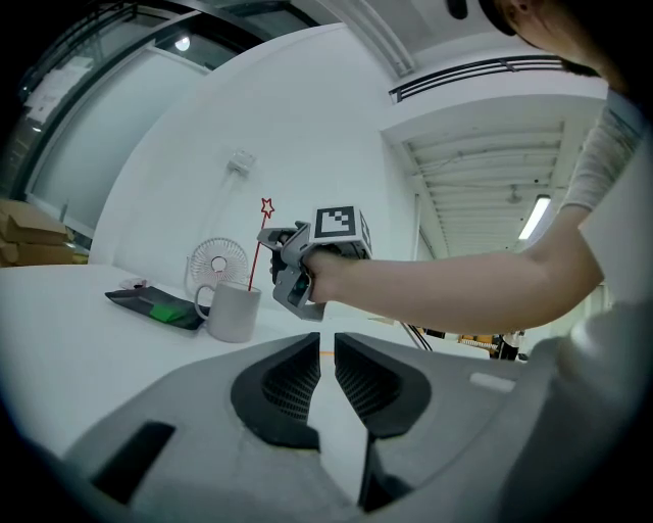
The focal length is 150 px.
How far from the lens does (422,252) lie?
2874 mm

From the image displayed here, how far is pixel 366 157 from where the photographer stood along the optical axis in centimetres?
107.5

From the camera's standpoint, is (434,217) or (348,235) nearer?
(348,235)

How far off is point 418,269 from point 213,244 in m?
0.433

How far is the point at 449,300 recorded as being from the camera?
0.113 meters

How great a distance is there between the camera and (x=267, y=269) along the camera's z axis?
0.597 meters

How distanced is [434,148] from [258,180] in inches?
83.92

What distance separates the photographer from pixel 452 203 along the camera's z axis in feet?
7.250

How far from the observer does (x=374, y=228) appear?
1.164m

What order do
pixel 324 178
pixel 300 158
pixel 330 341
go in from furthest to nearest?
pixel 324 178 > pixel 300 158 > pixel 330 341

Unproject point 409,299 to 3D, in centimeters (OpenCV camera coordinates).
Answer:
(7.5, 3.9, 12.8)

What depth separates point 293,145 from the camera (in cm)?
64.3

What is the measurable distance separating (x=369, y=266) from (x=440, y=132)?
7.221 ft

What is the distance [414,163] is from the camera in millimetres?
1644

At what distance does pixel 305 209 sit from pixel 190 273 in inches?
21.40

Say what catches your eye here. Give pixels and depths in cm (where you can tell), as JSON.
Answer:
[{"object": "star stick", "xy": [252, 273]}, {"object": "cup", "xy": [234, 313], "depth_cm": 21.5}]

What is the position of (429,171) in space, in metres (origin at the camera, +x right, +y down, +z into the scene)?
(1.394, -1.189, 1.725)

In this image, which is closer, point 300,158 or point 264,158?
point 264,158
